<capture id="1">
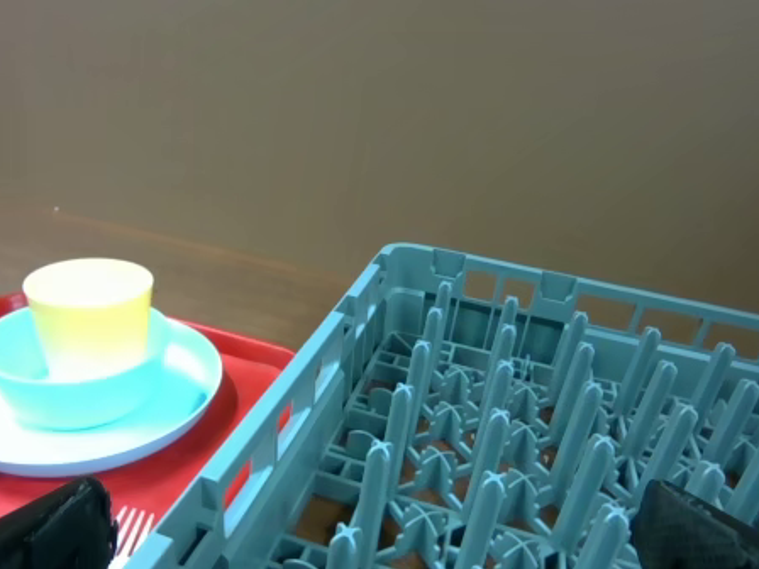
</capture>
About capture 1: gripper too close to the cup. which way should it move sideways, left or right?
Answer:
right
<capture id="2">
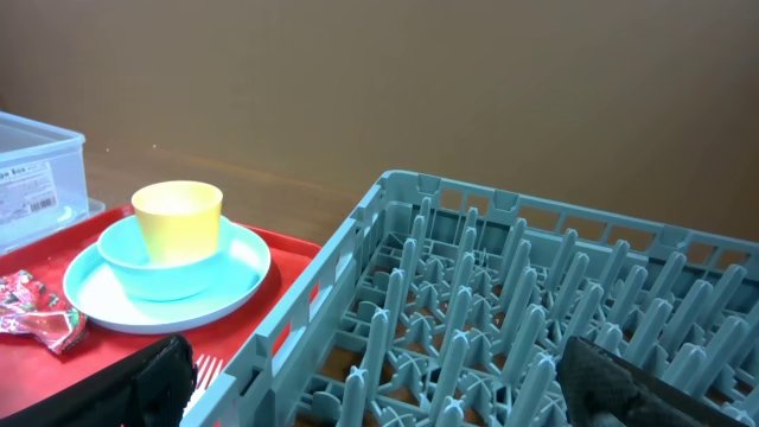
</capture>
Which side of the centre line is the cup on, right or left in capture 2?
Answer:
left
